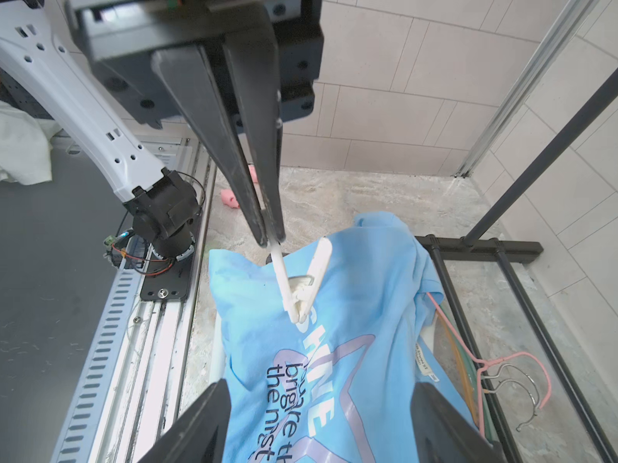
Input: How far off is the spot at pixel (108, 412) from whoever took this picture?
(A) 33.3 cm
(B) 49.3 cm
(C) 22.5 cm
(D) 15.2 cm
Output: A
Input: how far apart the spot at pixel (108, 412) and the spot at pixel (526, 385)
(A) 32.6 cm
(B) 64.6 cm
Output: B
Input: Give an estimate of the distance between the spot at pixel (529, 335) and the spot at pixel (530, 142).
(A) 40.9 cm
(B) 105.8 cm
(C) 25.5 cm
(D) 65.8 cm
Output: A
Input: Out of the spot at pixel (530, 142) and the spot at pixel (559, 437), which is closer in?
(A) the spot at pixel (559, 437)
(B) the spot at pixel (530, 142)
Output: A
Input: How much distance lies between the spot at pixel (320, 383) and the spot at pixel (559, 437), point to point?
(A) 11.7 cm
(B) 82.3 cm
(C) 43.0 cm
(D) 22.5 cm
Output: C
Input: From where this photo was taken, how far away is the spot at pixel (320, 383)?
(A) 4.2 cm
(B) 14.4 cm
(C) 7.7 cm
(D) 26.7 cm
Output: D
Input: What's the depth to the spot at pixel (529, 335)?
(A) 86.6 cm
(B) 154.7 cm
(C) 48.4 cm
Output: C
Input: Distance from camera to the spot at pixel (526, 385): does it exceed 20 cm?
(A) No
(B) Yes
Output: B
